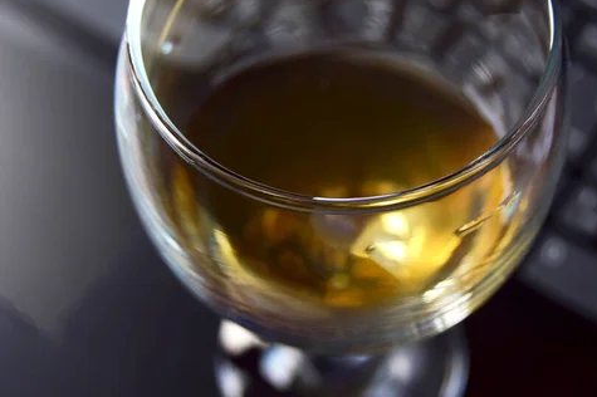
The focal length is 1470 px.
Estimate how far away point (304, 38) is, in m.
0.296
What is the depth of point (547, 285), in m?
0.300
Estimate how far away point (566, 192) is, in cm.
30.9
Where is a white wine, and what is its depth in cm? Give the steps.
Location: (342, 160)
Edge pixels: (174, 162), (505, 200)
Size in pixels = sqrt((505 - 174)**2 + (200 - 162)**2) = 333 px
Physical size ~ 6.1 cm
Depth = focal length * physical size / size in pixels = 1470 * 6.1 / 333 = 26.9 cm
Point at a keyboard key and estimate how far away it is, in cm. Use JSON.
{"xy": [578, 280], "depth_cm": 30.0}
